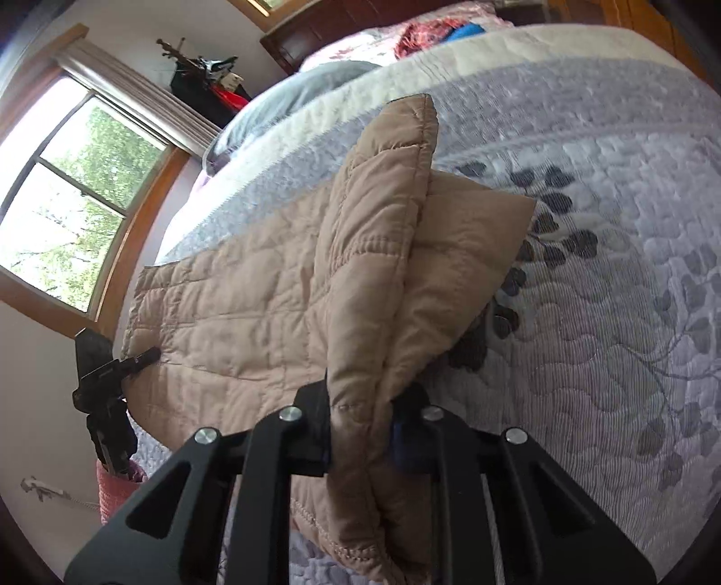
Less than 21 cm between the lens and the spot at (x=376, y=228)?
Yes
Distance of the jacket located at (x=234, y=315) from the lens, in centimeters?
24.6
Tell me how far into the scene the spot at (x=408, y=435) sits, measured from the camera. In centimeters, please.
7.3
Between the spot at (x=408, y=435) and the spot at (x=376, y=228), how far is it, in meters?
0.075
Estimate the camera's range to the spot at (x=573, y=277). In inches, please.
5.2
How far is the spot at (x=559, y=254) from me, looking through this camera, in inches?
5.6
